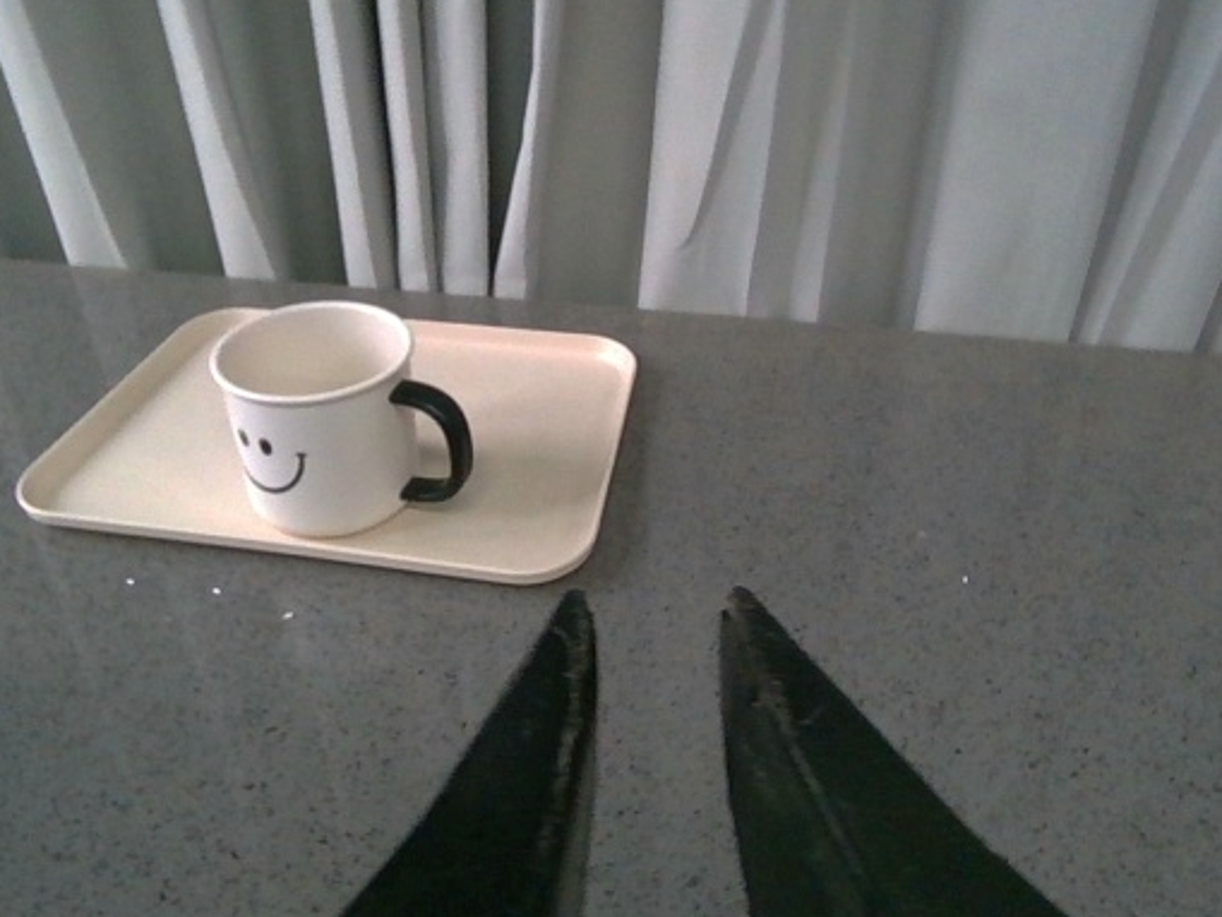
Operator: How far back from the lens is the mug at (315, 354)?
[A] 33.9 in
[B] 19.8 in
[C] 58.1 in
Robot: B
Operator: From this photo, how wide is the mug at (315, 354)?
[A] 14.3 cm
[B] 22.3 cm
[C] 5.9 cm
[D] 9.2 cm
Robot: D
